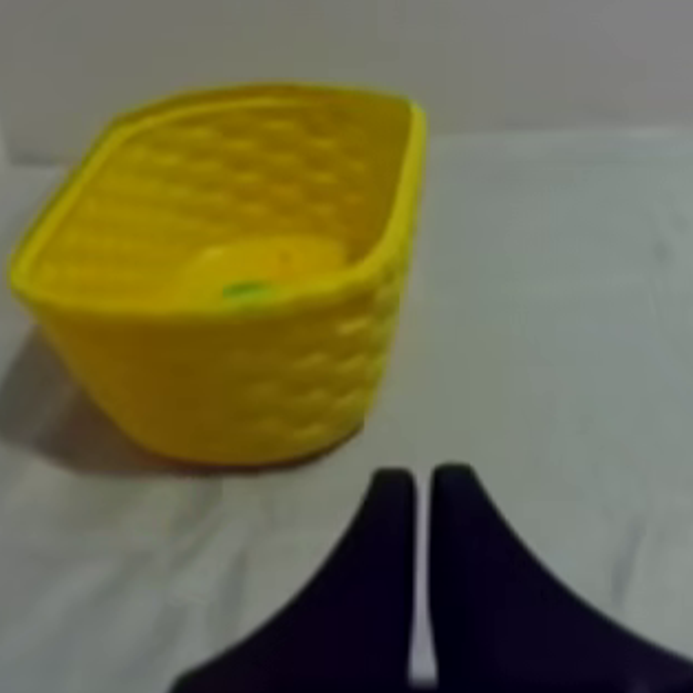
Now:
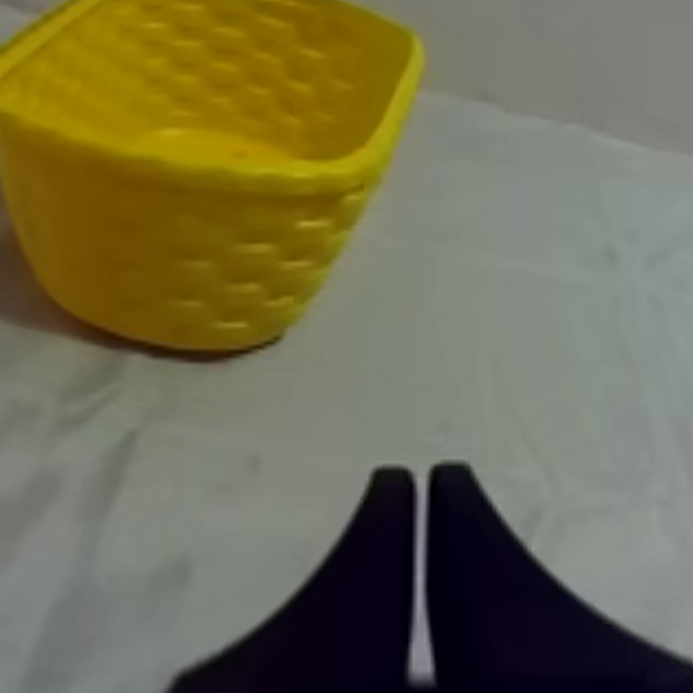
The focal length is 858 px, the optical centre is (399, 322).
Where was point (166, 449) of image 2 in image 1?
[277, 560]
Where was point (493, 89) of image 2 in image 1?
[511, 115]
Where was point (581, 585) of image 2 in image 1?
[690, 592]
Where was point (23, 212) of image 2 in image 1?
[90, 378]
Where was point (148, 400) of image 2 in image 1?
[251, 518]
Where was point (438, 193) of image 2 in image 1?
[481, 237]
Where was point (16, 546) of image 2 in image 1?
[159, 683]
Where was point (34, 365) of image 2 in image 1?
[139, 511]
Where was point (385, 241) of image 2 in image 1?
[440, 302]
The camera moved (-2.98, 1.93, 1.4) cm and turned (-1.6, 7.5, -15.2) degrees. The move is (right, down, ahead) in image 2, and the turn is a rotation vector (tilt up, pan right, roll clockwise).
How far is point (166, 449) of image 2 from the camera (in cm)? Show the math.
Same point in image 1: (277, 560)
Lens distortion: too large to triangulate
Depth by eye ≈ 35.1 cm
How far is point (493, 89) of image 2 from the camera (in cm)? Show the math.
Same point in image 1: (511, 115)
Lens distortion: too large to triangulate
Depth by eye ≈ 68.1 cm
